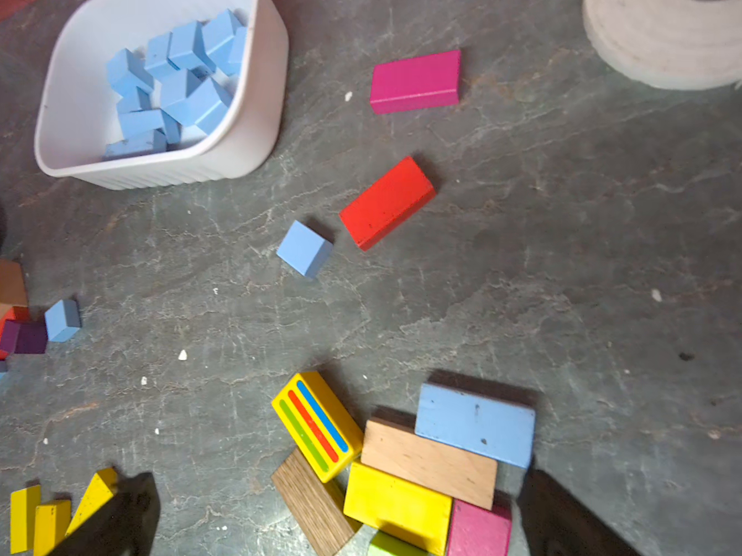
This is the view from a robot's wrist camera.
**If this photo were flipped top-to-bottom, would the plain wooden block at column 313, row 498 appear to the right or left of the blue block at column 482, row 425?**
left

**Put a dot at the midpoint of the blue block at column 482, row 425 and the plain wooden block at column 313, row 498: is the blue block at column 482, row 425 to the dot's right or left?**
right

